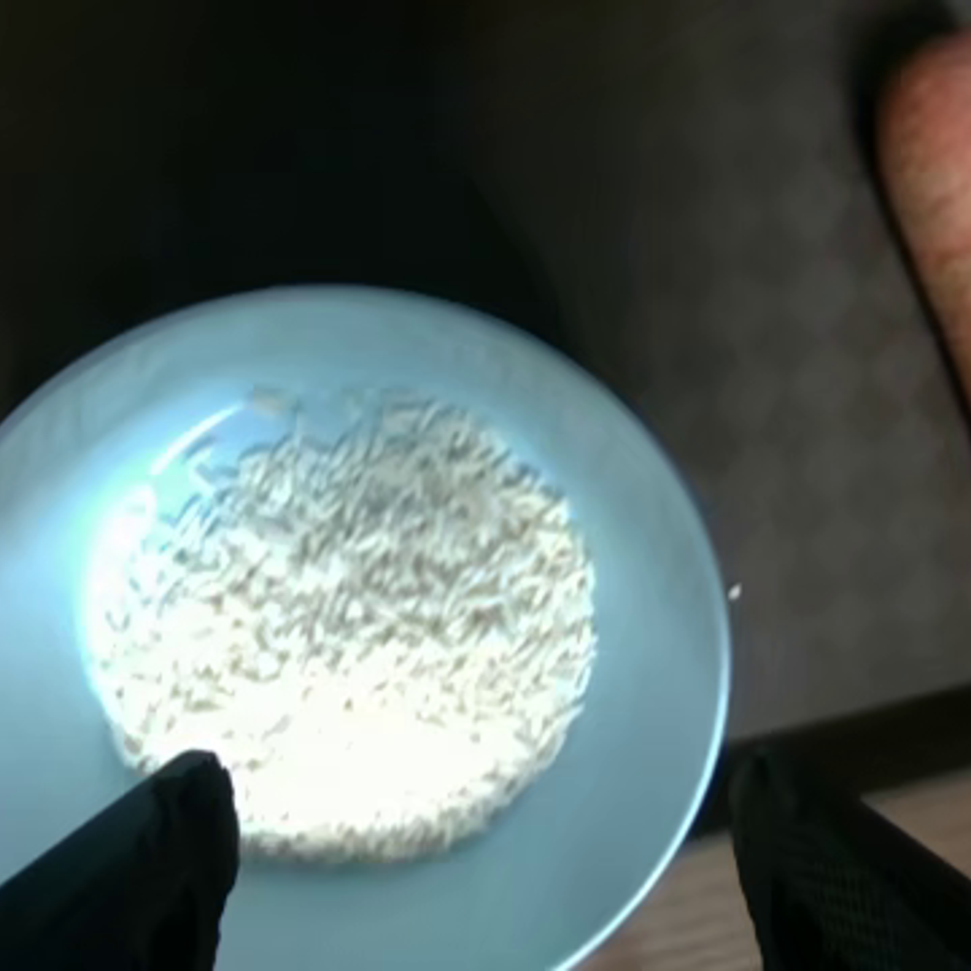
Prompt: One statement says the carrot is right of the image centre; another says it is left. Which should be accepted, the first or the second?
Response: the first

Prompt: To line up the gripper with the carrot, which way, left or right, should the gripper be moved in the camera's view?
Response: right

